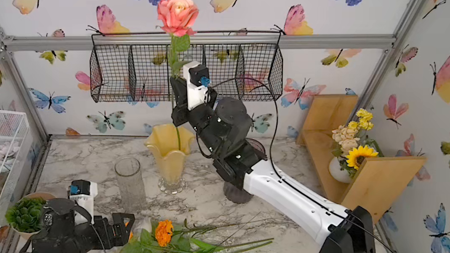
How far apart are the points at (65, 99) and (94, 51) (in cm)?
27.5
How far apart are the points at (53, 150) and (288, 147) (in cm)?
89.3
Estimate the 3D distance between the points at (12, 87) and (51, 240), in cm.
74.0
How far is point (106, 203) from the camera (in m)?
1.047
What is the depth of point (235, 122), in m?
0.569
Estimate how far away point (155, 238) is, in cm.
90.2
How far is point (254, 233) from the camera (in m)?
0.980
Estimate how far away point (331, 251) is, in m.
0.489
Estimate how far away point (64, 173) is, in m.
1.131
